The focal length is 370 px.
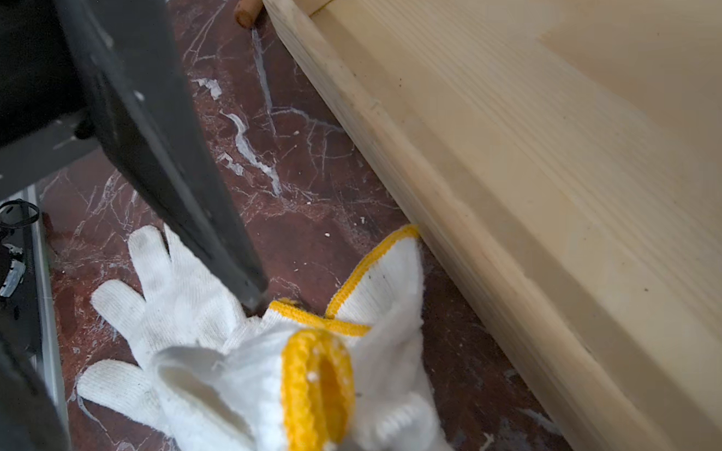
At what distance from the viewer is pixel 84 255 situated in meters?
0.304

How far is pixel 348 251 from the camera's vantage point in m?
0.247

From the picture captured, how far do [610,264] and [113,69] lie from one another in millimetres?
224

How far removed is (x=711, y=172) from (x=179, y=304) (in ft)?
0.999

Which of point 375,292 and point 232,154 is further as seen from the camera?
point 232,154

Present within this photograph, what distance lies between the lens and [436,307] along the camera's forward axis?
219 mm

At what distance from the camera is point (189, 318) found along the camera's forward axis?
0.759 feet

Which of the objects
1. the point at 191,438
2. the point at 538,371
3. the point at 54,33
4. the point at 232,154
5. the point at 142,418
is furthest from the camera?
the point at 232,154

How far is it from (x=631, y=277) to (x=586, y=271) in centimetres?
1.7

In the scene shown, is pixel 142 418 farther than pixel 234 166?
No

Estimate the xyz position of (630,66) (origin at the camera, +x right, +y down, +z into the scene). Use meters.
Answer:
(0.150, -0.085, 0.256)

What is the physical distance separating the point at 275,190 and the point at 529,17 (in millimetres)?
209

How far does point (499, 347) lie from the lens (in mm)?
204

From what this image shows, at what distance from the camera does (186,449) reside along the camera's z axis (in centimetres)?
10.2

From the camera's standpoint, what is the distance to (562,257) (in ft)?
0.700

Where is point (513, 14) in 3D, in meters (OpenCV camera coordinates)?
(0.102, -0.137, 0.296)

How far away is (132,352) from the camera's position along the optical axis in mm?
240

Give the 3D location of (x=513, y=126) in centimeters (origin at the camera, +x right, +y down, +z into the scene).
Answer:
(9.0, -5.6, 25.5)

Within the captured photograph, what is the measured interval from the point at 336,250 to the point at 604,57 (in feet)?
0.635

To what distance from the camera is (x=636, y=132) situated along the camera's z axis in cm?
23.6

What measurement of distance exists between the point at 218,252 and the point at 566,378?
0.132m

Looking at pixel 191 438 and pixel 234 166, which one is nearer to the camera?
pixel 191 438

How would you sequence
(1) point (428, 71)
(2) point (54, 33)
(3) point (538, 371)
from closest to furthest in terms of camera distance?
(2) point (54, 33) < (3) point (538, 371) < (1) point (428, 71)
